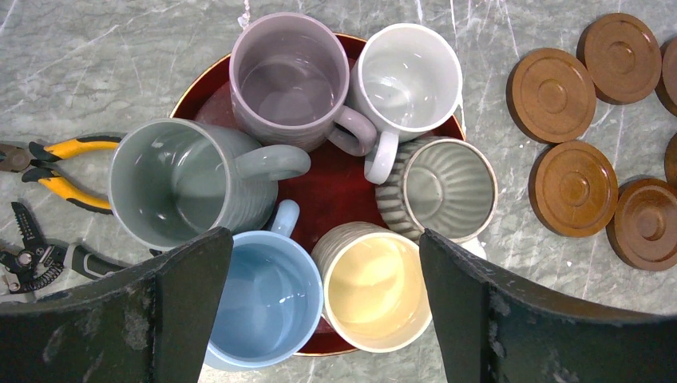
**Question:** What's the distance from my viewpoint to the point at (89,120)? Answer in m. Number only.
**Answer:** 0.312

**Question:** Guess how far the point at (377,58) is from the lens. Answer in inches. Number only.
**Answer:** 11.7

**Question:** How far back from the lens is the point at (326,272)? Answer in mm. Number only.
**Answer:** 252

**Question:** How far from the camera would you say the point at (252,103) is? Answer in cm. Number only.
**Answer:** 33.4

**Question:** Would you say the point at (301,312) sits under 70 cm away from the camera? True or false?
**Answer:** True.

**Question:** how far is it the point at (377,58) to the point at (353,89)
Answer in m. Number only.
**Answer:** 0.047

